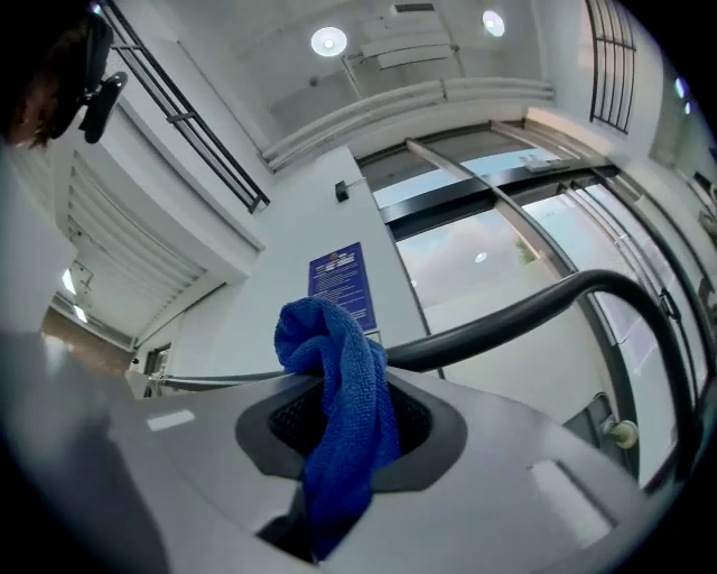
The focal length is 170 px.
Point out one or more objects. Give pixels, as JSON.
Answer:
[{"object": "pole", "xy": [503, 320]}, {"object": "cloth", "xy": [338, 410]}]

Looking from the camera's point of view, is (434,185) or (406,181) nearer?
(434,185)

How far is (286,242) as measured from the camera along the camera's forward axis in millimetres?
1124

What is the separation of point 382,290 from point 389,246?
0.23m

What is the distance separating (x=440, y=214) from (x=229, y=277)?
5.482ft

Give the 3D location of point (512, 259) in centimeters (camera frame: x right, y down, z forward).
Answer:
(92.6, -15.1, 80.5)

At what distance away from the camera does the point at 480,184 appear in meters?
1.04

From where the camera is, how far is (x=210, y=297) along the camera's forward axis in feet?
4.18

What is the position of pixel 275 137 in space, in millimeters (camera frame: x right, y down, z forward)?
(-1369, -2416, 2084)

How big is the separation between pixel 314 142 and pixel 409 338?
9.618ft

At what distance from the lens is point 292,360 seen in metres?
0.09

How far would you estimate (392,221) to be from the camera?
3.874ft

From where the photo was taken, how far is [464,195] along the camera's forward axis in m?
1.04

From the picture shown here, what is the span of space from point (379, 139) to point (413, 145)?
56.5cm

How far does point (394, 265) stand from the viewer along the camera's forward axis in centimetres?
67.7

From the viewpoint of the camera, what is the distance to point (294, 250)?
102.4 centimetres

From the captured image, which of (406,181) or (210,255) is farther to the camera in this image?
(406,181)

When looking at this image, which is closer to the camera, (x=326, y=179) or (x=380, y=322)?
(x=380, y=322)
